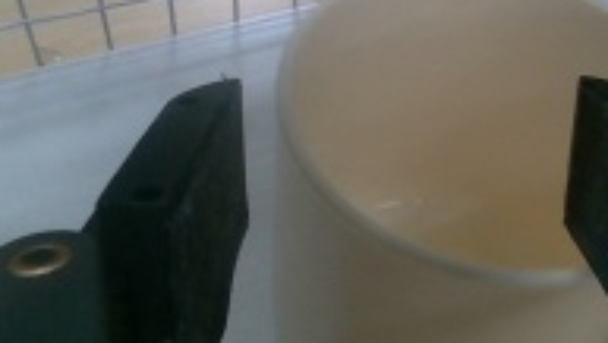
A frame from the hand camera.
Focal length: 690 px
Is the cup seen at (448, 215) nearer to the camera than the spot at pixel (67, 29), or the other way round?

cup seen at (448, 215)

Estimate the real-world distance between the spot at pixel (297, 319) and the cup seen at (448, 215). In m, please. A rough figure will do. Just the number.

0.06

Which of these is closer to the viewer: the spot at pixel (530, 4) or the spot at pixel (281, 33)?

spot at pixel (530, 4)

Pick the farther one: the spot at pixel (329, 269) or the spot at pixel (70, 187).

spot at pixel (70, 187)

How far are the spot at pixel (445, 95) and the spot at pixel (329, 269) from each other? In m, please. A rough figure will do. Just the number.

0.07

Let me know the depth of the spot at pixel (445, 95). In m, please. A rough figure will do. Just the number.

0.18

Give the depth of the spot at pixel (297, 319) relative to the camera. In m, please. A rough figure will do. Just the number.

0.17

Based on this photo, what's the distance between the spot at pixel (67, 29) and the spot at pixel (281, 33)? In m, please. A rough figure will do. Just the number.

0.09

